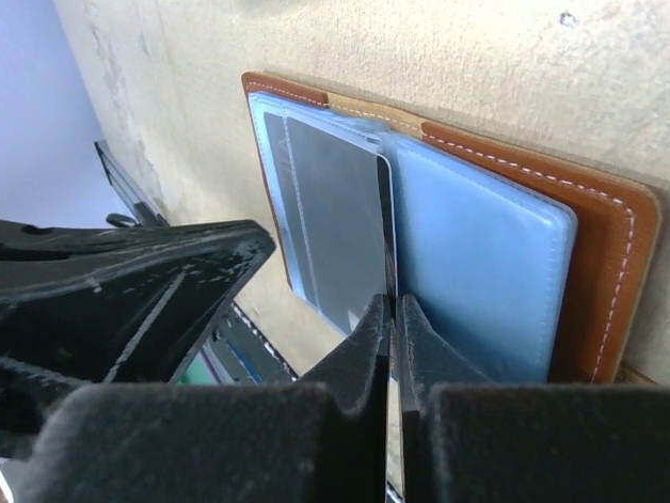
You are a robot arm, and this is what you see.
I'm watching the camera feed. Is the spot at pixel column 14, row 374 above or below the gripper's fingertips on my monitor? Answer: below
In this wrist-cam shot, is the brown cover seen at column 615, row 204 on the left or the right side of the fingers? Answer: right
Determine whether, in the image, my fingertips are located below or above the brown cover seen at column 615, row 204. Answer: below
